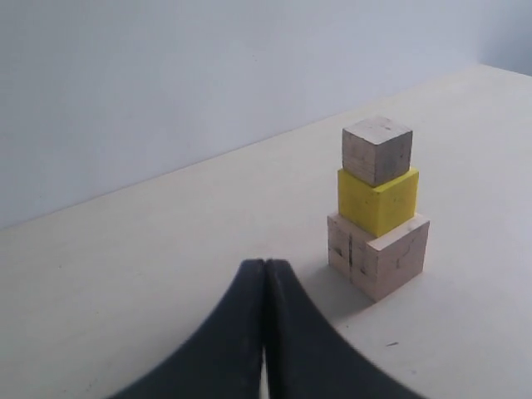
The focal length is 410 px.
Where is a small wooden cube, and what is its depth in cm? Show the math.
Location: (376, 145)
Edges: (342, 151), (411, 151)
Apparent size = 411 - 342 = 69 px
Actual size: about 6.7 cm
Depth = focal length * actual size / apparent size = 410 * 6.7 / 69 = 39.8 cm
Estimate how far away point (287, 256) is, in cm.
54.0
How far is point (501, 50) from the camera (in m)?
1.069
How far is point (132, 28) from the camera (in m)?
0.614
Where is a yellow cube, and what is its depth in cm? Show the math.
Location: (379, 208)
Edges: (339, 203), (416, 202)
Apparent size = sqrt((416 - 339)^2 + (203 - 202)^2) = 77 px
Actual size: about 8.2 cm
Depth = focal length * actual size / apparent size = 410 * 8.2 / 77 = 43.7 cm
